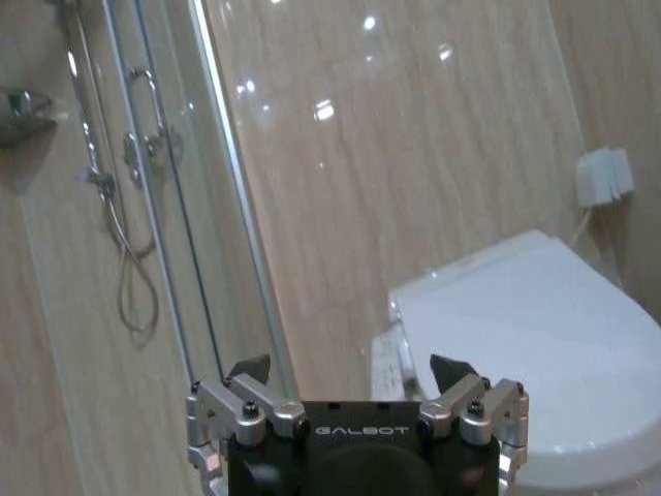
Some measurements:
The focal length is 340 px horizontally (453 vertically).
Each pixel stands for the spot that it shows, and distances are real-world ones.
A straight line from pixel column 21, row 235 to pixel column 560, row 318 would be 1.653 metres long.
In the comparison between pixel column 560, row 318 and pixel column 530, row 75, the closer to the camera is pixel column 560, row 318.
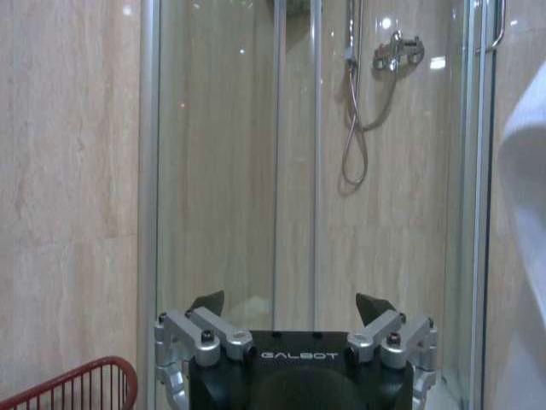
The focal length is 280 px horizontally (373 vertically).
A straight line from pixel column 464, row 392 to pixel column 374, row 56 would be 1.022 metres long.
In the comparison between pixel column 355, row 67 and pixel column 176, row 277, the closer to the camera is pixel column 176, row 277.
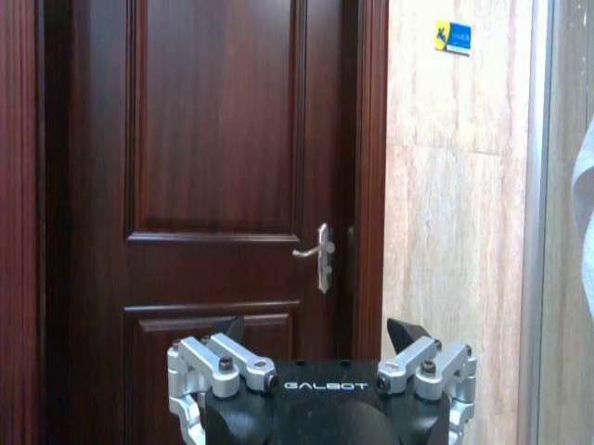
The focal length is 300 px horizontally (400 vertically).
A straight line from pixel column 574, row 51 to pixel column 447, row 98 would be 0.378 metres long.
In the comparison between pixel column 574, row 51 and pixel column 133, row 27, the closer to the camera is pixel column 133, row 27.
